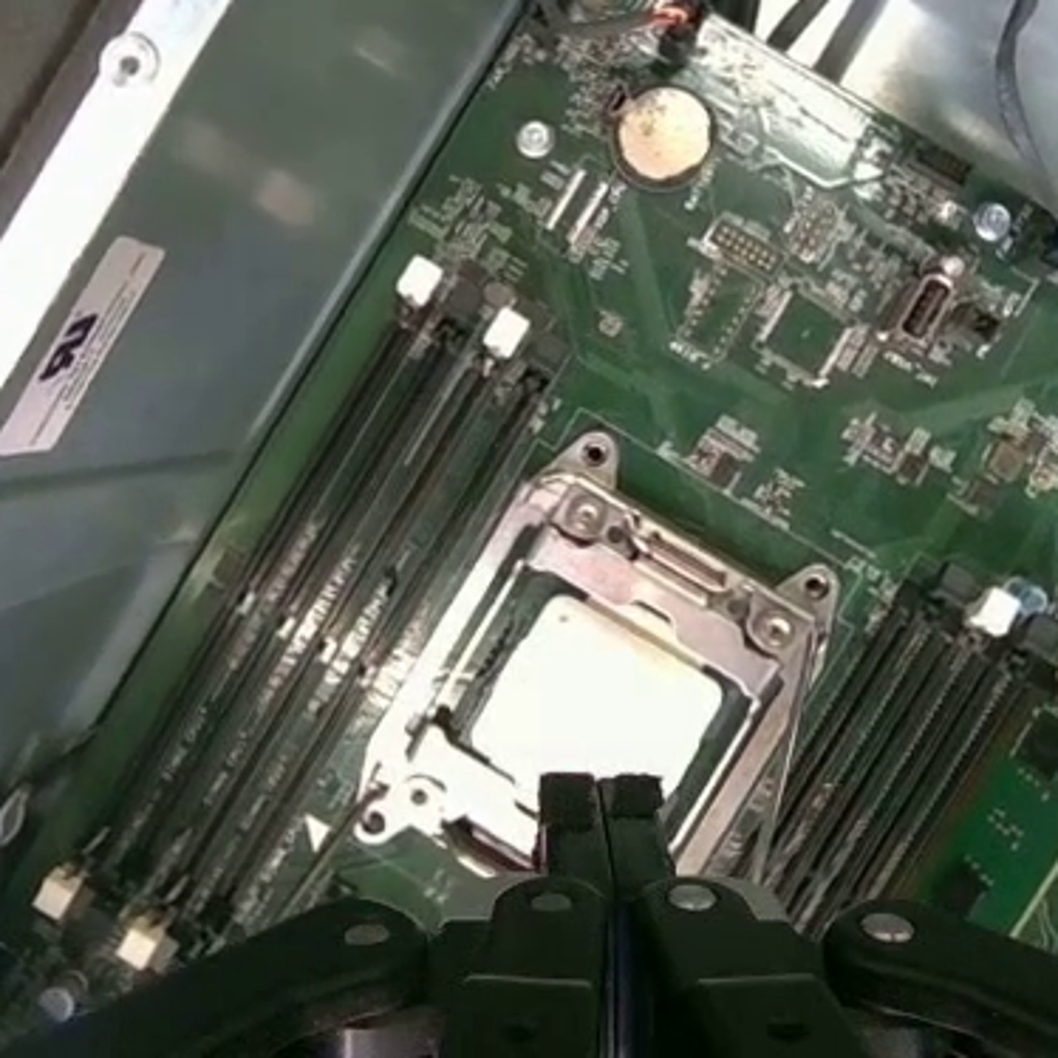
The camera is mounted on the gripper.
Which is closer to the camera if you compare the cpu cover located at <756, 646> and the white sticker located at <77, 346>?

white sticker

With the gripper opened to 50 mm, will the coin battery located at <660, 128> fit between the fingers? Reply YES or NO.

YES

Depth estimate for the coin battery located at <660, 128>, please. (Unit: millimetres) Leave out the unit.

239

